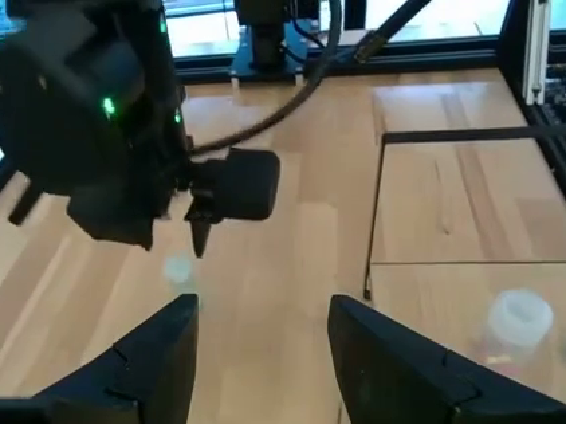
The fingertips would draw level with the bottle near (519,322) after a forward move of 139 mm.
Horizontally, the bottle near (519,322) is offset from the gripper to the right.
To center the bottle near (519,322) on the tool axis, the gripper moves 173 mm right and 81 mm down.
